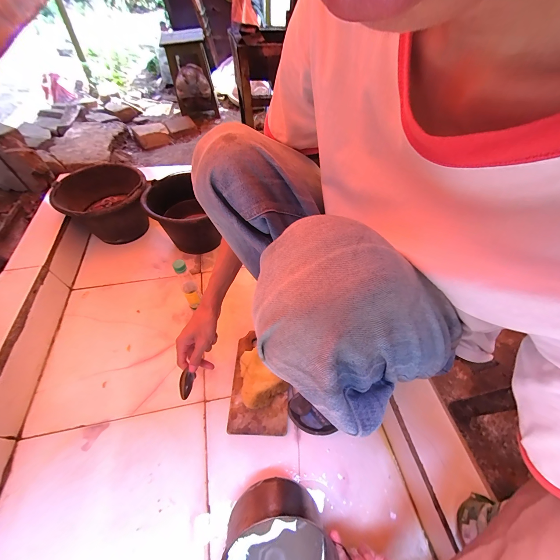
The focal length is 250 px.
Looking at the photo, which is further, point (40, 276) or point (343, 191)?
point (40, 276)

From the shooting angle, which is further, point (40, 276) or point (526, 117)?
point (40, 276)

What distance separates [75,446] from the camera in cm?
52.5

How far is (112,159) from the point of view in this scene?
1.552m

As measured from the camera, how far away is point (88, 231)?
851mm

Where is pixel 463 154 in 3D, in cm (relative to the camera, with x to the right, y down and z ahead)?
(10.8, -7.4, 14.7)

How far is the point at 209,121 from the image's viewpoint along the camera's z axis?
2.067 meters

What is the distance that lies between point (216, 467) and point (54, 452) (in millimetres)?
341

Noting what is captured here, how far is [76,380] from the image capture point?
1.975 feet

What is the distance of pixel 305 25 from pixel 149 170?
1.013 metres

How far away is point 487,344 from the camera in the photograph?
39.1 centimetres

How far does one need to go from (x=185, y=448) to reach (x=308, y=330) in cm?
56.0

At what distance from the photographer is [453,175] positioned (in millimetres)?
172

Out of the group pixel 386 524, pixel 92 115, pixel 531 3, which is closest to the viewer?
pixel 531 3

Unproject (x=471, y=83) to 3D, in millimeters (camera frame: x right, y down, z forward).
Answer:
(115, -118, 149)

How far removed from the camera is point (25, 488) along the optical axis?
48.7cm

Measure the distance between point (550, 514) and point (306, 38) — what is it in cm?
52.9

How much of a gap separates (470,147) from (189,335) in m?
0.483

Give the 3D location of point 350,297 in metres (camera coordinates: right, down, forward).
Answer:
(0.041, 0.010, 0.144)

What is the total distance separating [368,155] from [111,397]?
0.712 metres

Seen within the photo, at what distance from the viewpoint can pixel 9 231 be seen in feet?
3.097

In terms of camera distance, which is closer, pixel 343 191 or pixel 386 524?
pixel 343 191

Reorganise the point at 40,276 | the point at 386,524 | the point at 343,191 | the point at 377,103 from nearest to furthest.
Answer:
the point at 377,103, the point at 343,191, the point at 386,524, the point at 40,276
